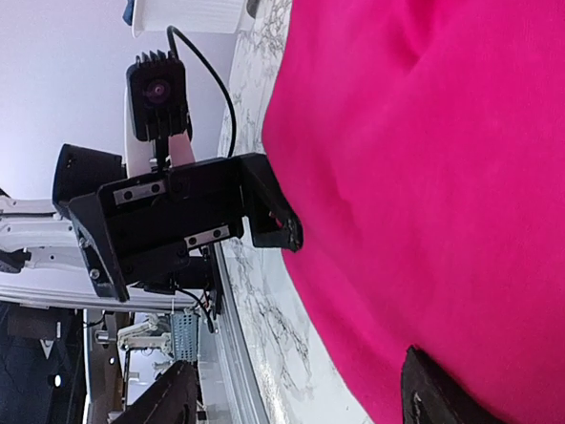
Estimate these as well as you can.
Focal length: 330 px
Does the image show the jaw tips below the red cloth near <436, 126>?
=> Yes.
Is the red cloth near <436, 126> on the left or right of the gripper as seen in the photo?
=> It's right for the red cloth near <436, 126>.
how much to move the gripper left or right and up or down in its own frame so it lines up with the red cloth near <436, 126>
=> Go 40 mm right and 72 mm up.
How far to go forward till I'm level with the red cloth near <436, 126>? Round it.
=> 1 inch in the pointing direction.
